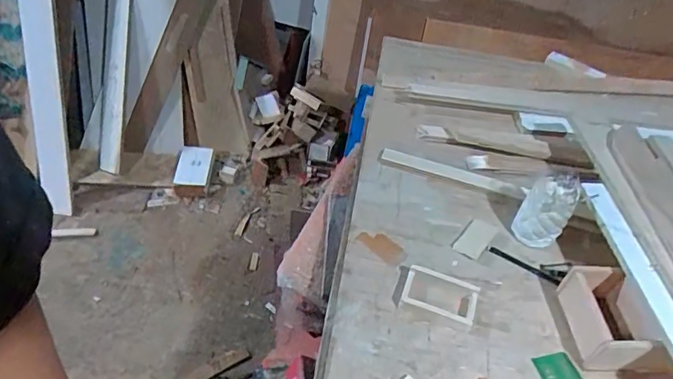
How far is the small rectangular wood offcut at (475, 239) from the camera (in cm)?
71.2
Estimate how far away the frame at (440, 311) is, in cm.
62.5
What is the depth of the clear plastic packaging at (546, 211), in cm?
70.4
